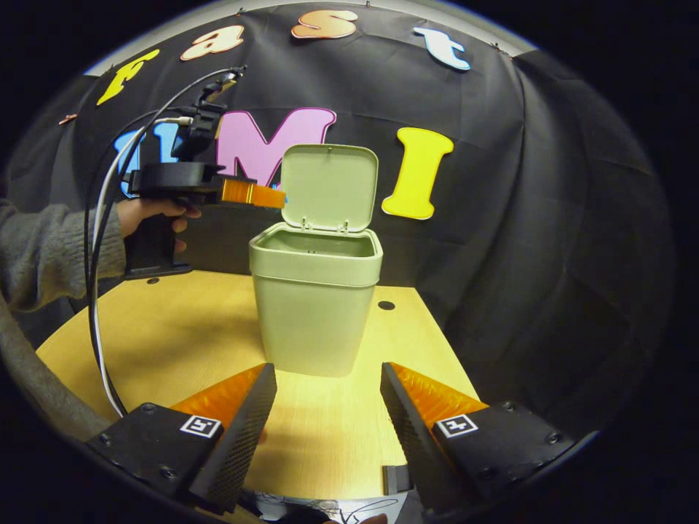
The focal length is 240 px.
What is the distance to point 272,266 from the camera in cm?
31.0

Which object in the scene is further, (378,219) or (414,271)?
(414,271)

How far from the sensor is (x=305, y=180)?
43.8 cm

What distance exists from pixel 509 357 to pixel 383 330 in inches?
20.54

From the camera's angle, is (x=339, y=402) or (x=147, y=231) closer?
(x=147, y=231)

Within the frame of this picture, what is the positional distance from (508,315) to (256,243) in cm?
78.9

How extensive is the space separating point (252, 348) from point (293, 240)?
29.2 cm

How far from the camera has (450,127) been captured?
0.497 meters

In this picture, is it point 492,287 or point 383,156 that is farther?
point 492,287

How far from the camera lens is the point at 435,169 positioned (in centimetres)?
56.4

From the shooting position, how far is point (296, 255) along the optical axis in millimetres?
300

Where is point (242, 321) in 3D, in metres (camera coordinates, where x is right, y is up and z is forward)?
(-0.276, -0.174, 0.537)

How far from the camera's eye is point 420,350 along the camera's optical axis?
0.508 meters

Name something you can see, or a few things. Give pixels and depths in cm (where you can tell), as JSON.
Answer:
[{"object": "grey sleeve", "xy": [54, 250]}, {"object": "black cloth wall", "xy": [531, 218]}, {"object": "bin", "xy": [314, 306], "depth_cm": 33.1}, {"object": "pale wooden tabletop", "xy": [182, 342], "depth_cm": 41.2}]

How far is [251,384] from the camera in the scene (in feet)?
0.344

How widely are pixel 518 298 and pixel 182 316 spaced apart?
3.360ft

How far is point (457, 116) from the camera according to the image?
0.478 metres

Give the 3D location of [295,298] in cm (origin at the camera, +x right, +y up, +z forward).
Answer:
(-7.8, -6.1, 32.9)
